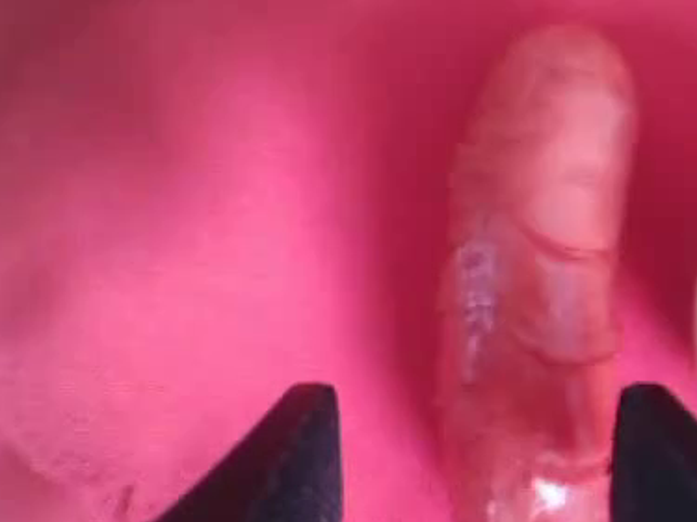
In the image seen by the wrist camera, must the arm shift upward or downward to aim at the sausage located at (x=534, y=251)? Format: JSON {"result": "up"}
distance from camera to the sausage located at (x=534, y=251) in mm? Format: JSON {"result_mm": 136}
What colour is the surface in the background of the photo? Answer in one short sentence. The background surface is pink.
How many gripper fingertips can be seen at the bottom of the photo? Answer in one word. Two
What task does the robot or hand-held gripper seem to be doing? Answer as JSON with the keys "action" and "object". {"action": "reaching to pick up", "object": "sausage"}
